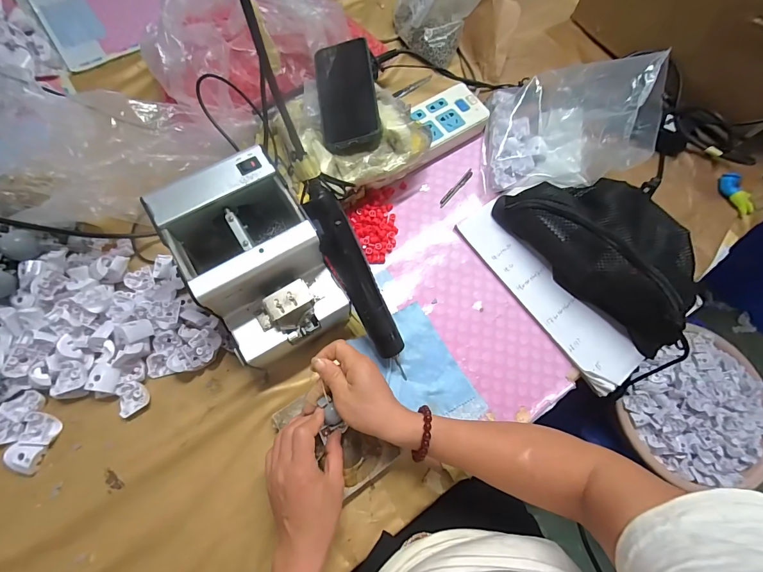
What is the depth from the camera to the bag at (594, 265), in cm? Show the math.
Opposite edges: (501, 196), (676, 343)
Actual size across the view ≈ 29.7 cm
Size in the image = sqrt((676 - 501)^2 + (343 - 196)^2) = 229 px
Focal length ≈ 360 px
Distance = focal length * actual size / size in the image = 360 * 29.7 / 229 = 46.7 cm
